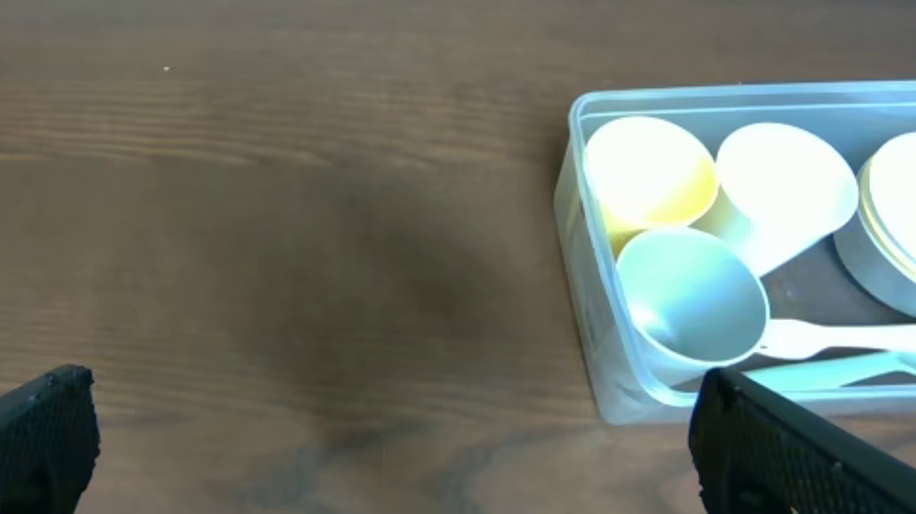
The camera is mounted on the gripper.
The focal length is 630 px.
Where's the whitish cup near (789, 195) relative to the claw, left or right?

right

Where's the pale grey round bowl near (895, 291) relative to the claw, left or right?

right

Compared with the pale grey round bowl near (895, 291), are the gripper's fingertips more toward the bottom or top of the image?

bottom

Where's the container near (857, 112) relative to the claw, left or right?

right

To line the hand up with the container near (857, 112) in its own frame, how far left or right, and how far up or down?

right: 0.302 meters, then down: 0.064 meters

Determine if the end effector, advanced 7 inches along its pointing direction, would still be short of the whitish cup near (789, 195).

yes

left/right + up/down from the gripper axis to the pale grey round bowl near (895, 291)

right: 0.317 meters, then down: 0.160 meters

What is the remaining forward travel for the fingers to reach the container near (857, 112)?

roughly 0.306 meters

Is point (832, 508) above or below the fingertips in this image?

below

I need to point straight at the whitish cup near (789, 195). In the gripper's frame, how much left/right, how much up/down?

right: 0.227 meters, then down: 0.090 meters

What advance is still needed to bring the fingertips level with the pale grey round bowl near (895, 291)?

roughly 0.245 meters

